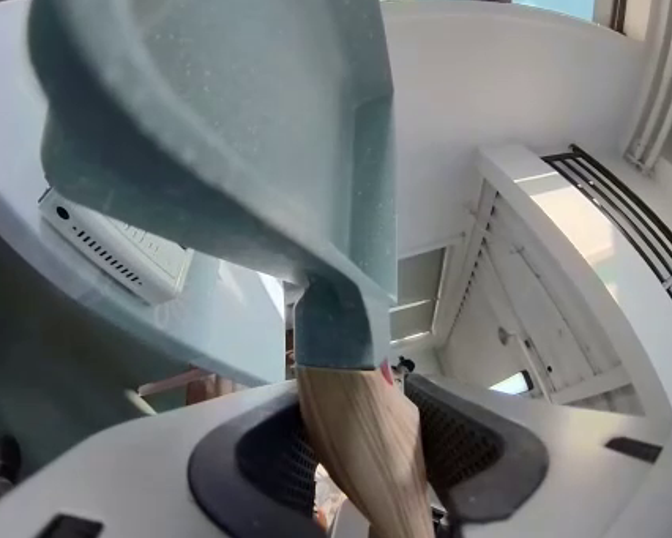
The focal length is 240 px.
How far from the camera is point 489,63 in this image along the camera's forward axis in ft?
4.036

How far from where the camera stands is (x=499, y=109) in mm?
1523

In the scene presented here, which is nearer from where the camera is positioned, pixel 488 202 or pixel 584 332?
pixel 584 332

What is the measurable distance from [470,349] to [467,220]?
257.6cm

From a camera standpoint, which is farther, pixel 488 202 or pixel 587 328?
pixel 488 202

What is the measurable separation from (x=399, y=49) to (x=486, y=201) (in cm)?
174.8

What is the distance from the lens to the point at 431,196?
2.137 m

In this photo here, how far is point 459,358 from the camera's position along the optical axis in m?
3.785

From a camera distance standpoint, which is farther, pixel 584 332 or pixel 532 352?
pixel 532 352

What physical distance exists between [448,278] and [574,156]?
2.345 m

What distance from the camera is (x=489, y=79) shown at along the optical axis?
4.350 ft

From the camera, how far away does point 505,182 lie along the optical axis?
1.455m

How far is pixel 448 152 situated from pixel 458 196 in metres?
0.564

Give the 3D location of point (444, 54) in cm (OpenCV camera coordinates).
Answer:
(69.8, -149.5, 119.2)

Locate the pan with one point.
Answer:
(227, 82)

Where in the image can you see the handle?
[369, 480]

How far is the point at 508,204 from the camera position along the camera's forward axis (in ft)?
6.091

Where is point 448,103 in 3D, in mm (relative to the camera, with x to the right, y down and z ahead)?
(832, -1284, 1471)

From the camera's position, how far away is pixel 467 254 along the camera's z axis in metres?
2.919
